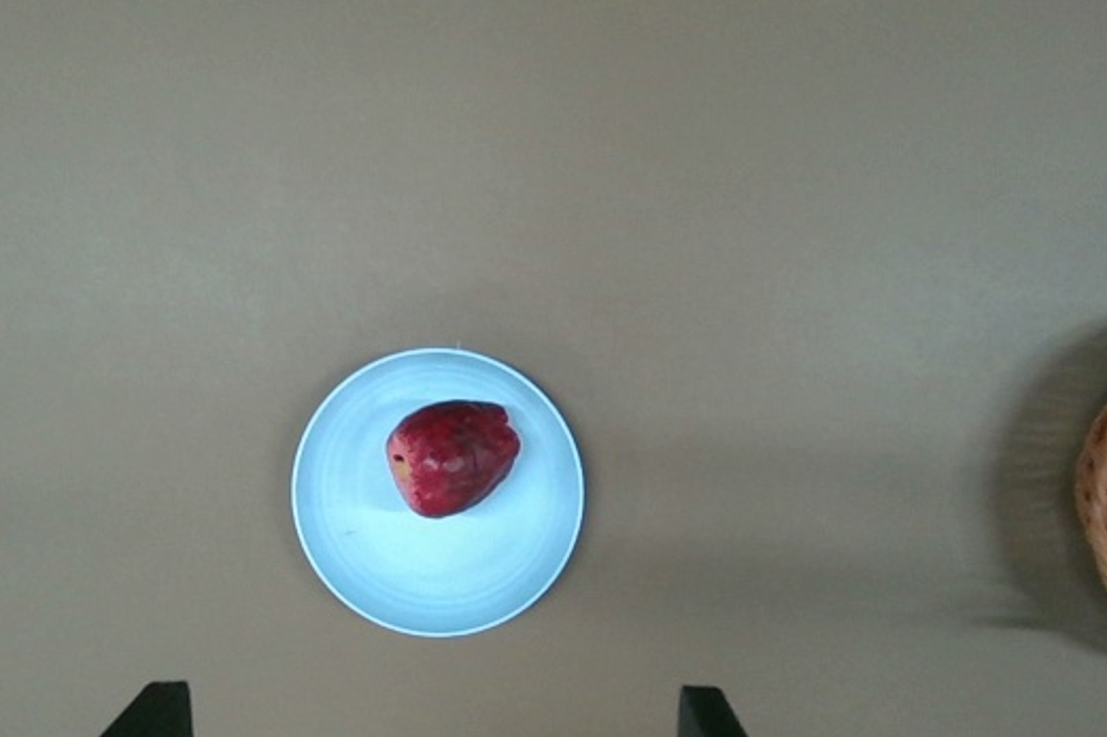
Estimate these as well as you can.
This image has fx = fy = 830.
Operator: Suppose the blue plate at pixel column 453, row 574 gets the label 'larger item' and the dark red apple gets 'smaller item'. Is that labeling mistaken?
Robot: No
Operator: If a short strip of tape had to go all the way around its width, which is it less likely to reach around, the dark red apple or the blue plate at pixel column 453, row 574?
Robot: The blue plate
